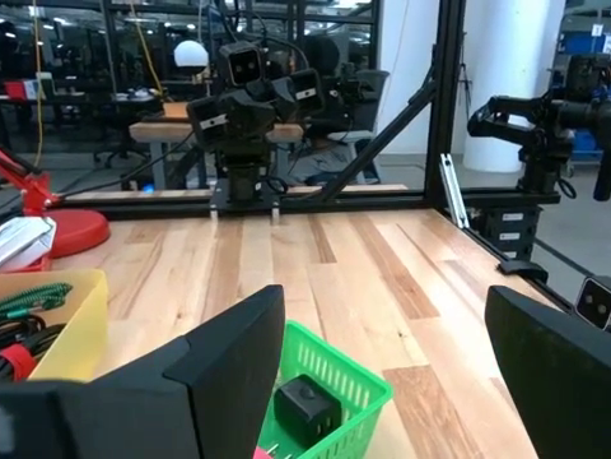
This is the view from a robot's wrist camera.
### Along the approach direction, how far is the dark block located at (306,406) past the fingertips (centimetres)? Reply in plain English.
12.4 centimetres along the approach axis.

### Is the dark block located at (306,406) positioned to the left or right of the gripper in this frame? Reply in plain English.
I'm going with left.

### Which direction, up or down in its own view, must the hand go to point right at the dark block located at (306,406)? Reply in plain English.
Nudge it down.

